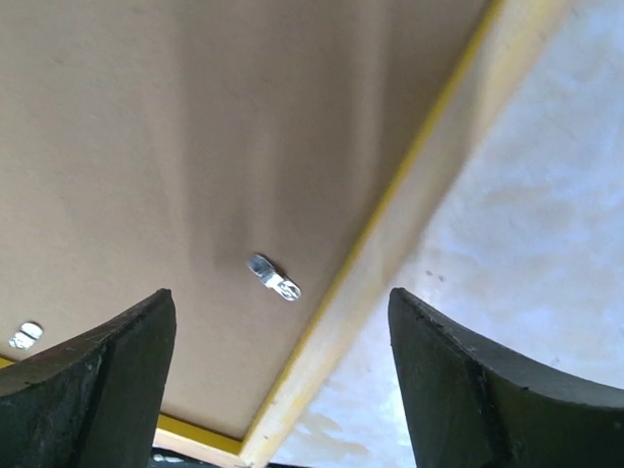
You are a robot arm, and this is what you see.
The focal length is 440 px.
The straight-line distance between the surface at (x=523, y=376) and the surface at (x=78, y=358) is 83 mm.
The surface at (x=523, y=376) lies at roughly 78 mm from the camera.
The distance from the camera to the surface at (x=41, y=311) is 189 mm.
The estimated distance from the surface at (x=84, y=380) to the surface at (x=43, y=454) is 15 mm.
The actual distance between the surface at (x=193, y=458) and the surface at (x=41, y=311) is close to 128 mm.
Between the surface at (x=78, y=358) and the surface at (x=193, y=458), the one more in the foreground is the surface at (x=78, y=358).
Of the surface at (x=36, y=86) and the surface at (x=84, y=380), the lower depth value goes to the surface at (x=84, y=380).
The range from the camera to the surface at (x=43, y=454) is 65 mm.
